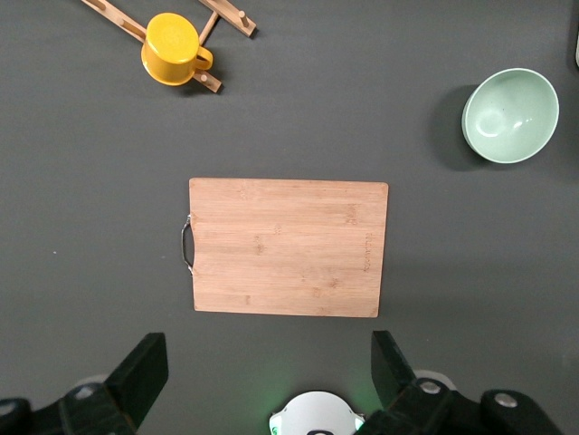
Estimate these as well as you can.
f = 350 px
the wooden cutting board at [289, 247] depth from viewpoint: 0.605 meters
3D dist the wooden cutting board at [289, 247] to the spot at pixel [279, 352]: 0.210 meters
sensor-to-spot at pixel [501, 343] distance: 0.641 meters
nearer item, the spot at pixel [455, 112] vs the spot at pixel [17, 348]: the spot at pixel [455, 112]
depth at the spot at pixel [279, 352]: 0.659 meters
